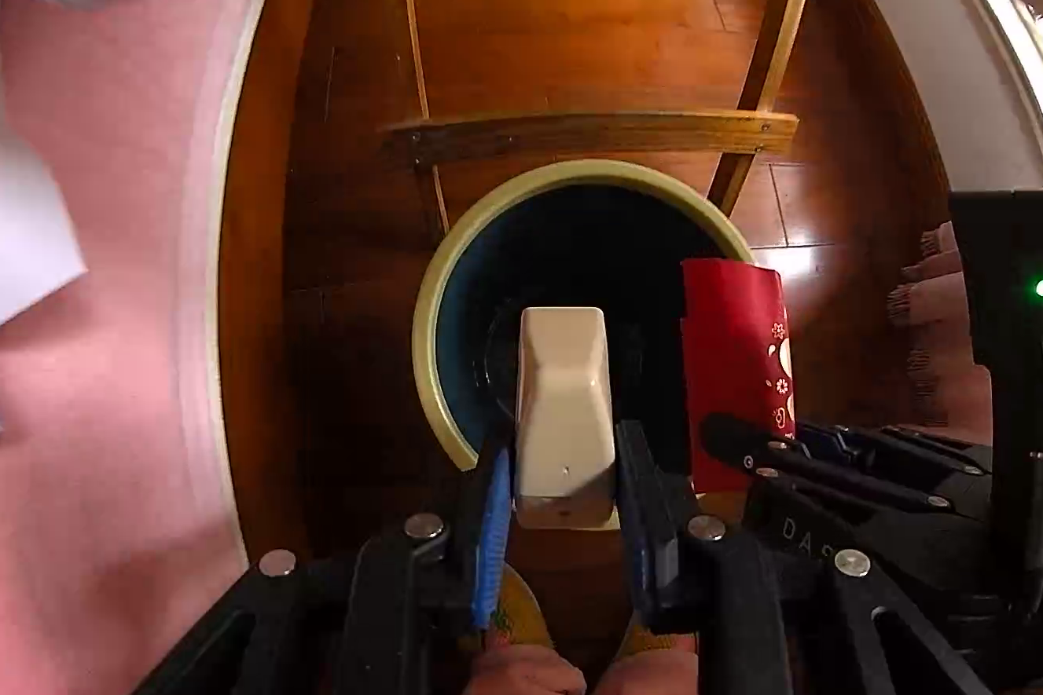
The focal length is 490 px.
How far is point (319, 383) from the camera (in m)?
0.51
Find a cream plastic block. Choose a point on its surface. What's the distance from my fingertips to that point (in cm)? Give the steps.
Where the fingertips would meet: pixel (555, 440), depth ≈ 13.1 cm
Cream plastic block: pixel (563, 412), depth ≈ 10.9 cm
Ahead = object depth − fingertip depth = 10.9 − 13.1 = -2.2 cm
Right of the fingertips ≈ 0.2 cm
Down from the fingertips ≈ -1.2 cm
Distance = √(ahead² + right² + down²) = √((-2.2)² + 0.2² + (-1.2)²) = 2.5 cm
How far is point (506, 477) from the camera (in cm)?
10.3
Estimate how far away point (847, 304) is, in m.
0.58
